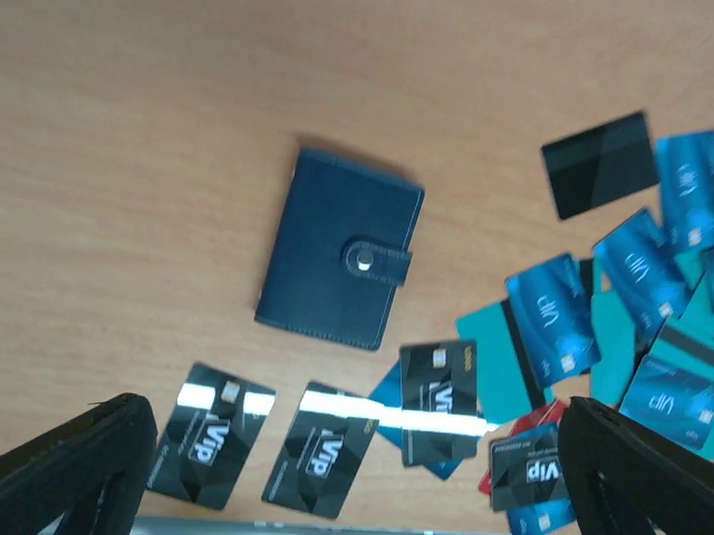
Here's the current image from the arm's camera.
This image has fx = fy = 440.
1. If this image were spun half a turn, would the gripper appear right of the black VIP card at [221, 409]?
no
2. Would pushing the black VIP card at [221, 409] toward the blue chip card at [547, 294] send it rightward in this image?
yes
3. Reading the photo row by row from the bottom, which of the blue chip card at [547, 294] or the black VIP card at [221, 409] would you reach first?
the black VIP card
